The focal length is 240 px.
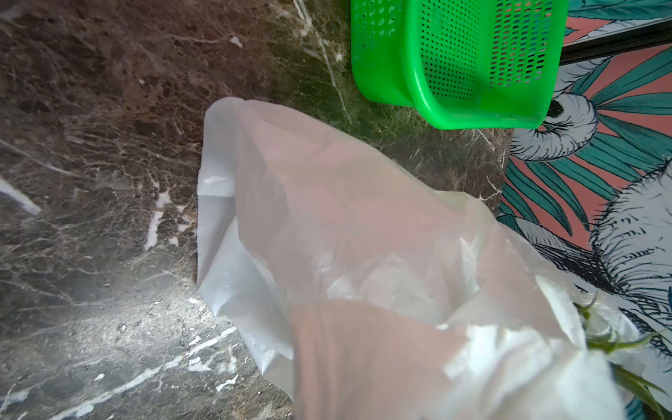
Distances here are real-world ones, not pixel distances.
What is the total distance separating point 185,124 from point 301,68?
10.9 centimetres

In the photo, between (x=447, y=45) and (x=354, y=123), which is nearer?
(x=354, y=123)

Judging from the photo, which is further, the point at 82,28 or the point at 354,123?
the point at 354,123

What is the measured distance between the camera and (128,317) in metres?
0.163

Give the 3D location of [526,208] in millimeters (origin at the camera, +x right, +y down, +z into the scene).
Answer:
(507, 11, 607)

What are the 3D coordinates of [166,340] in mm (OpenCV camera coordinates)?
(-125, 98, 180)

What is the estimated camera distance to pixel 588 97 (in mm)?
539

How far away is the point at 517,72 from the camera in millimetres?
386

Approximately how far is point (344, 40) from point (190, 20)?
13.9 cm

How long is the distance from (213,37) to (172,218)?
4.97 inches

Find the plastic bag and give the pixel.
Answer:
(363, 236)

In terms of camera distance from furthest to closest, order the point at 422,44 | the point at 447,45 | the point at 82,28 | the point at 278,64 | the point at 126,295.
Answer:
1. the point at 447,45
2. the point at 422,44
3. the point at 278,64
4. the point at 126,295
5. the point at 82,28

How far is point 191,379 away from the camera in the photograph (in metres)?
0.196

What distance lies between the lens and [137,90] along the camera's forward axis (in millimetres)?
149

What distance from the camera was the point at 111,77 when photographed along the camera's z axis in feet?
0.464

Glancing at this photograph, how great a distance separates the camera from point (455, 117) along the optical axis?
19.9 centimetres

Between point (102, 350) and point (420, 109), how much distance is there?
27.3 centimetres

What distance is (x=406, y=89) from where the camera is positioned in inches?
7.84
